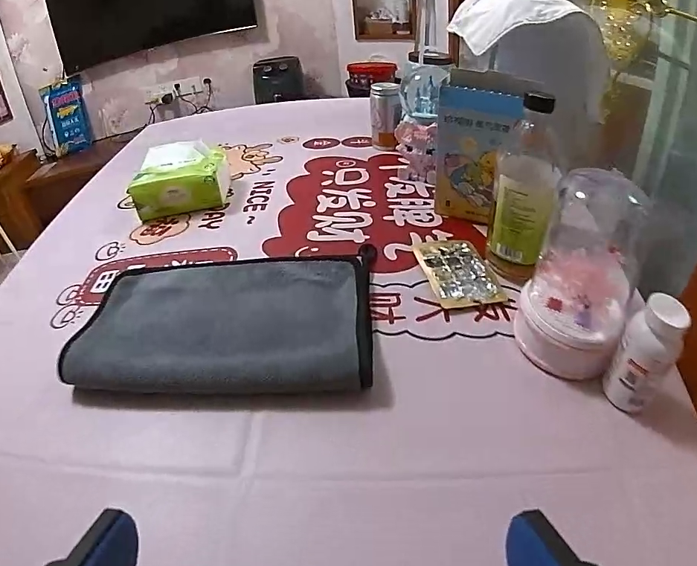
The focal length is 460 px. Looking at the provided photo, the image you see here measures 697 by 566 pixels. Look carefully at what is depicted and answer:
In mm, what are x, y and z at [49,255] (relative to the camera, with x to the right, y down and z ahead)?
(-466, -67, 610)

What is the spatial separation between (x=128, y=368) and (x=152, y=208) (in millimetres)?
332

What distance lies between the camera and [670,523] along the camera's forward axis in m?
0.257

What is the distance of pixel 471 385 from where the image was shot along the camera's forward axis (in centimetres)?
37.4

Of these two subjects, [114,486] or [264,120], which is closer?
[114,486]

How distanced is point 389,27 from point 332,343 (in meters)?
2.082

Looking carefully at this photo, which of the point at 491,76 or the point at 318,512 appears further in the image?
the point at 491,76

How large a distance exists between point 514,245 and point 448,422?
0.692ft

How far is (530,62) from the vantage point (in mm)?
569

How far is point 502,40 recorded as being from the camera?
0.555 meters

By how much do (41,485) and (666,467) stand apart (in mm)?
549

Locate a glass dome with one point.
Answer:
(581, 288)

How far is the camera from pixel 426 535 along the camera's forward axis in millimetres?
272

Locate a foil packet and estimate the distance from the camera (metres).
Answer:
(458,273), 0.485 metres

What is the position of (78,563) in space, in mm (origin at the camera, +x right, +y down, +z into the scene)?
(-57, 56, 69)

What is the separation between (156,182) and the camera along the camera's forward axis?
605 mm

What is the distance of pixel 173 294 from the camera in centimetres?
47.5

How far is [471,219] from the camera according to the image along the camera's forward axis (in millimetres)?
583

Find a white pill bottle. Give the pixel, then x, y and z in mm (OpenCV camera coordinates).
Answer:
(644, 355), at (237, 44, 306)
